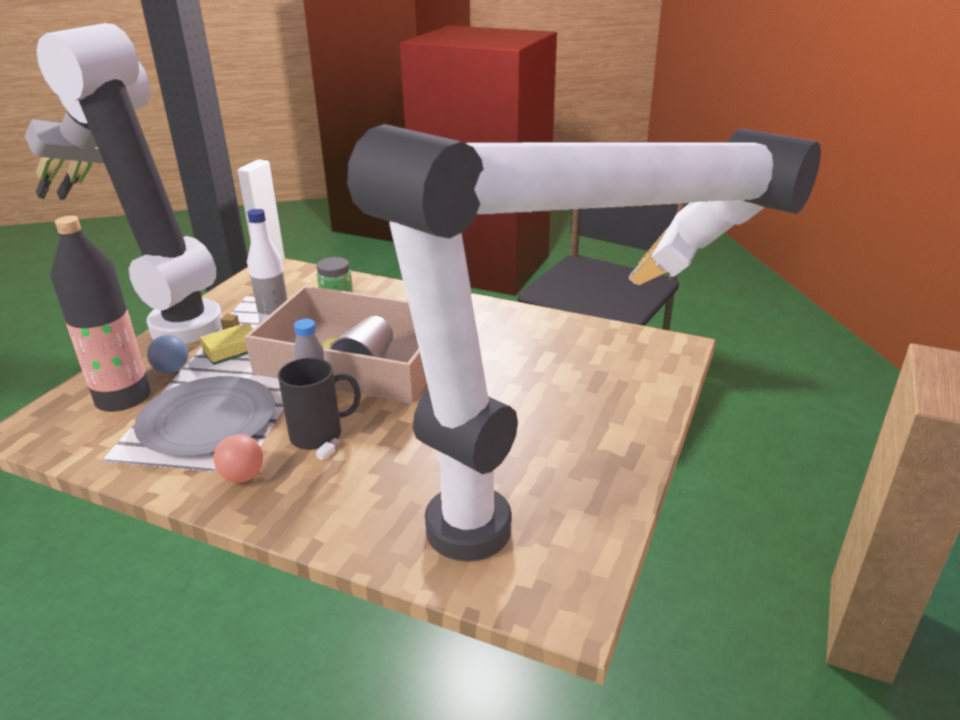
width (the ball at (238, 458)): 6 cm
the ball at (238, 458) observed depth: 104 cm
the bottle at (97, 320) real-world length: 31 cm
